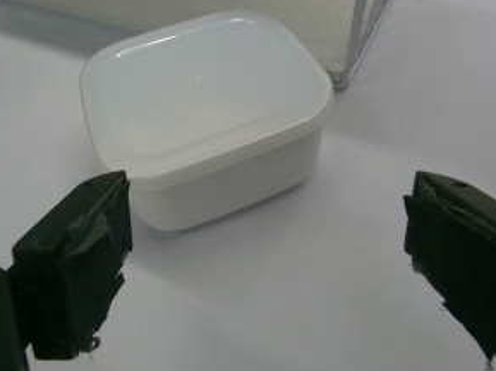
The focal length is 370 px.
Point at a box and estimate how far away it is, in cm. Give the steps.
Position in the image: (203, 112)
Edge pixels: (96, 155), (326, 73)
Size in pixels = √((326 − 96)² + (155 − 73)²) = 244 px
Actual size ≈ 12.3 cm
Depth = focal length × actual size / size in pixels = 370 × 12.3 / 244 = 18.7 cm
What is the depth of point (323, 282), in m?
0.196
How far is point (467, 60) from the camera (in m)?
0.284
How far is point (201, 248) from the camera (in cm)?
21.4
